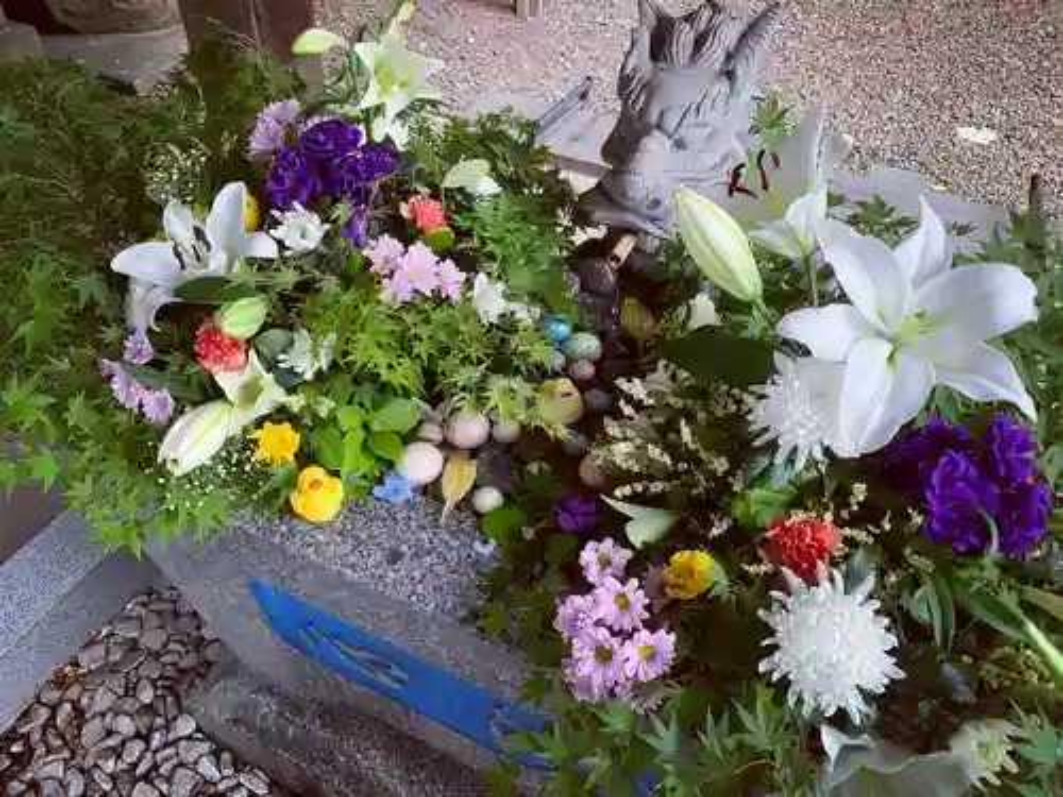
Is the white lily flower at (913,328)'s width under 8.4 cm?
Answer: No.
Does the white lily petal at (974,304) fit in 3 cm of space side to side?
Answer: No.
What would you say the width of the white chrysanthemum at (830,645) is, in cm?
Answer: 10.4
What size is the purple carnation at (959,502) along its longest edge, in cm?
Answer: 6.7
